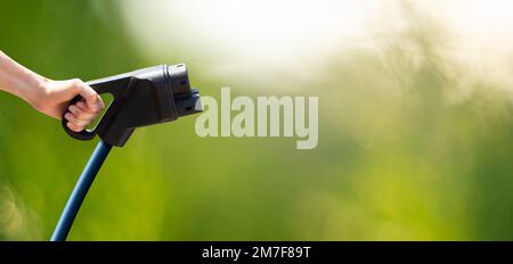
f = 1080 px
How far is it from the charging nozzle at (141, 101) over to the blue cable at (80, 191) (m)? 0.18
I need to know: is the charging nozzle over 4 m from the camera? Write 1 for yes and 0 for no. 0
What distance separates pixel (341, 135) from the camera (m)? 2.54
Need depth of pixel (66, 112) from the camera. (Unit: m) 1.83
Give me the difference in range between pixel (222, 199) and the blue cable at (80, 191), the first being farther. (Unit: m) 0.81
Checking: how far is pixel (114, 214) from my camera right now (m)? 2.63
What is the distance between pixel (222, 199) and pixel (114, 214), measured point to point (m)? 0.27
